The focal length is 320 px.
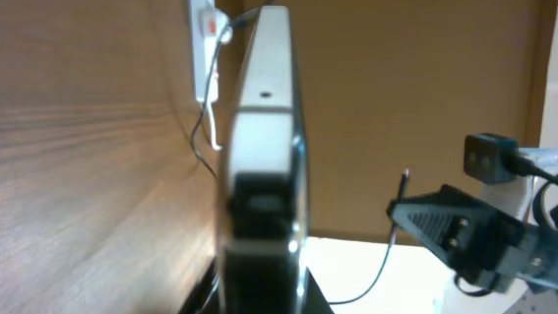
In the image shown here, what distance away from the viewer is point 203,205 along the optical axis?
0.610 m

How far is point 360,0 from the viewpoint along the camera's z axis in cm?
86.8

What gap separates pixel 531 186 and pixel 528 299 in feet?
0.637

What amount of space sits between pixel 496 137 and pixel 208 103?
1.461 ft

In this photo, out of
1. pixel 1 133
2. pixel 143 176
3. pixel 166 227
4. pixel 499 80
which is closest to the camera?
pixel 1 133

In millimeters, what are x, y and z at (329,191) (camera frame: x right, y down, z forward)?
(148, 102, 951)

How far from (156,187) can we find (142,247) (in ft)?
0.264

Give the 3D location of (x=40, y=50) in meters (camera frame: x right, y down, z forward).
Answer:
(-0.190, -0.085, 0.249)

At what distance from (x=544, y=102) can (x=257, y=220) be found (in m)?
1.030

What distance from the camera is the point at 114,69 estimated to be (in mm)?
340

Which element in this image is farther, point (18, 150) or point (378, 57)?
point (378, 57)

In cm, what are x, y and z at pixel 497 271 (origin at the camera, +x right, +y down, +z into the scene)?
(18.6, 9.7, 27.3)

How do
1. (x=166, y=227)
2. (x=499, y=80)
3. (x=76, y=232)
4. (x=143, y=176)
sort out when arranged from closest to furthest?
(x=76, y=232)
(x=143, y=176)
(x=166, y=227)
(x=499, y=80)

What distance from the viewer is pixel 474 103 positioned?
2.785 ft

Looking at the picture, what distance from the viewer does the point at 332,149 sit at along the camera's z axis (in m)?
0.932

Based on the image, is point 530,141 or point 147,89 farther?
point 530,141

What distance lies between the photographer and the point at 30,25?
23.9 cm

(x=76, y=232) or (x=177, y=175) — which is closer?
(x=76, y=232)

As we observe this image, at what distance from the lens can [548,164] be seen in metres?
0.290

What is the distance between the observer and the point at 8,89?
0.731ft

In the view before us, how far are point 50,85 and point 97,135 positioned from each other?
0.068m

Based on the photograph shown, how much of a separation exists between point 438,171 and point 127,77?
0.826 m

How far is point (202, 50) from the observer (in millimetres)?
545
